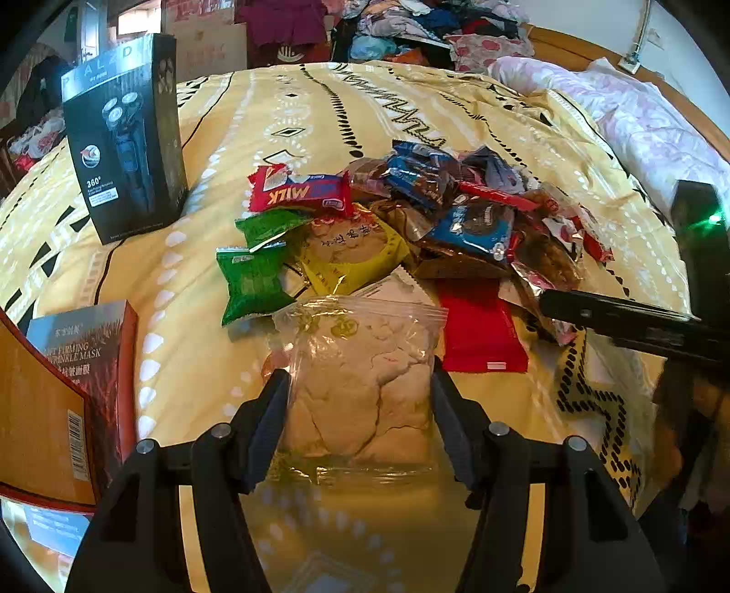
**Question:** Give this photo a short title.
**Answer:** Gripper picking up packaged snack

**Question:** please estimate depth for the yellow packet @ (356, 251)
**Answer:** 196 millimetres

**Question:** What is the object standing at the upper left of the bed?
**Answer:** A black box picturing a shaver

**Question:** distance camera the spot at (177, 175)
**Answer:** 212 millimetres

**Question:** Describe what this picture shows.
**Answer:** A black gripper holds a clear packet of pale, cracked food above a bed with a yellow patterned cover, where a pile of wrapped snacks and some boxes lie.

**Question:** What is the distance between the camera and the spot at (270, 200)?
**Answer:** 202 millimetres

